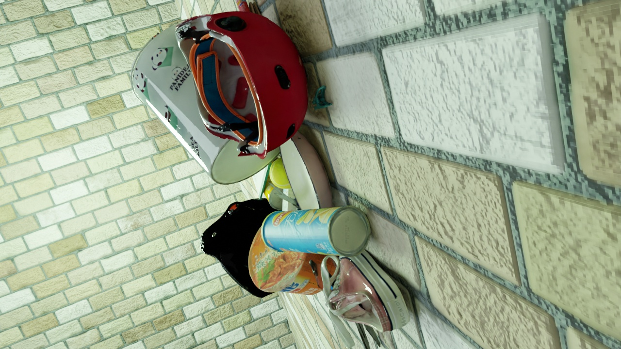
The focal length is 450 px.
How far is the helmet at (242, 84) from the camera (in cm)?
64.6
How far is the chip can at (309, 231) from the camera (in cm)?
68.2
